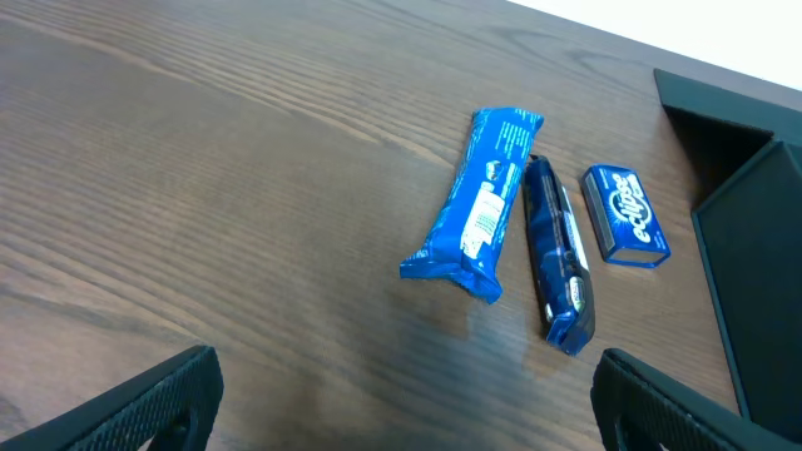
Question: I'm aiming for the small blue Eclipse box located at 633,244: left or right from here?
Answer: right

Question: I need to know whether the blue packet located at 455,257 is less than 3.1 in from the hand's fingertips.
Answer: no

Question: How far is the small blue Eclipse box located at 633,244 in front of your fingers, counting only the gripper's forward direction?
Answer: about 6.4 in

